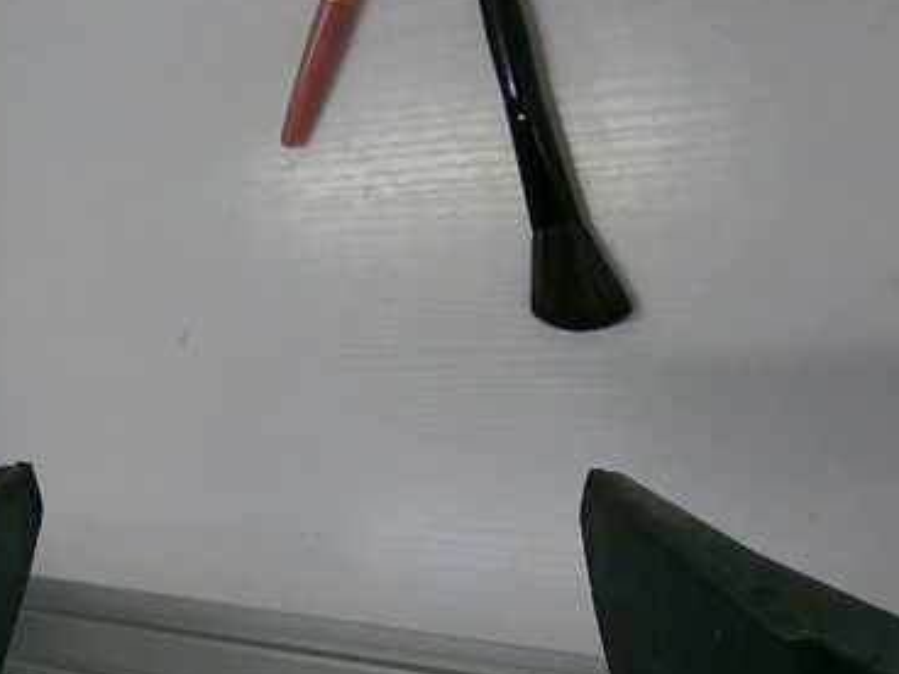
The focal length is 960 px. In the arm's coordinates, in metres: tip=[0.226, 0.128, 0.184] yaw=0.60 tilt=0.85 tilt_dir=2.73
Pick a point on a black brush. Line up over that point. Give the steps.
Black brush: pixel (577, 291)
Going straight down, the gripper lands at: (618, 348)
Error right in the image ≈ -0.011 m
Error up in the image ≈ 0.017 m
Image right, in the arm's axes = (cos(yaw), sin(yaw)) = (cos(0.60), sin(0.60)) = (0.825, 0.565)
Image up, in the arm's axes = (-sin(yaw), cos(yaw)) = (-0.565, 0.825)
Move = error right × image right + error up × image up = -0.011 × (0.825, 0.565) + 0.017 × (-0.565, 0.825) = (-0.019, 0.008) m
Target = tip + move = (0.226, 0.128) + (-0.019, 0.008) = (0.207, 0.136) m
Distance to move = √((-0.019)² + 0.008²) = 0.021 m
Already lined up (within 0.02 m)? 0.021 ≥ 0.02, so no
